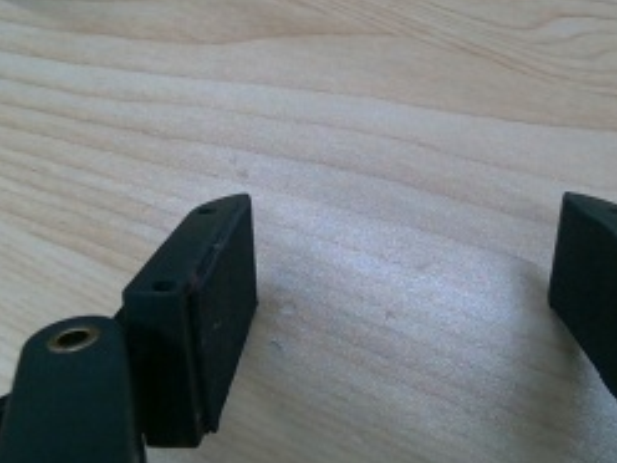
(1) In the actual world, the surface at (x=80, y=272) is how far from the surface at (x=36, y=247), in metres? Digits only.
Solution: 0.012
(2) Camera distance of the surface at (x=36, y=247), in metres? Digits only.
Solution: 0.119
(3) From where this photo was taken, how far away is the surface at (x=486, y=48), in metres? Digits only.
Solution: 0.133
